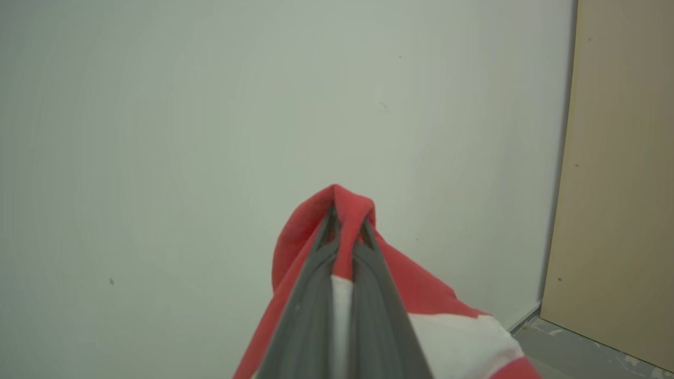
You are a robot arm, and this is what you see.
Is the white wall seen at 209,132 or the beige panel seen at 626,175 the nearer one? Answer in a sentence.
Out of the white wall seen at 209,132 and the beige panel seen at 626,175, closest to the camera is the white wall.
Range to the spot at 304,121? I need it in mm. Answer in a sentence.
The camera sees the spot at 304,121 at a depth of 448 millimetres.
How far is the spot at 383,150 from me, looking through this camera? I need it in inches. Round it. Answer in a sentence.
From the viewpoint of this photo, the spot at 383,150 is 22 inches away.
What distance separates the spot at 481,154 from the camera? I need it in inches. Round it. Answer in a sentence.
The distance from the camera to the spot at 481,154 is 29 inches.
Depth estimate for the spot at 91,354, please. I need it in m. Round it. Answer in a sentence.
The spot at 91,354 is at a depth of 0.32 metres.
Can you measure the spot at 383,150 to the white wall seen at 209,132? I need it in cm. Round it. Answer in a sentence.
The direct distance between the spot at 383,150 and the white wall seen at 209,132 works out to 33 centimetres.
